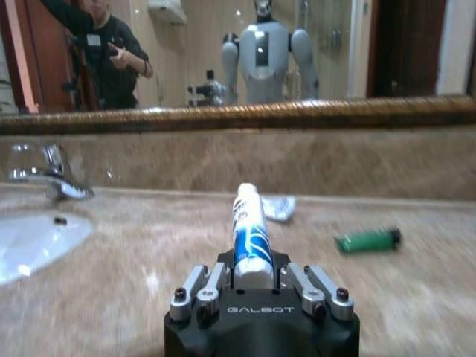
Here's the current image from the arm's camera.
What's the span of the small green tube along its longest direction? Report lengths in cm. Around 10.6 centimetres
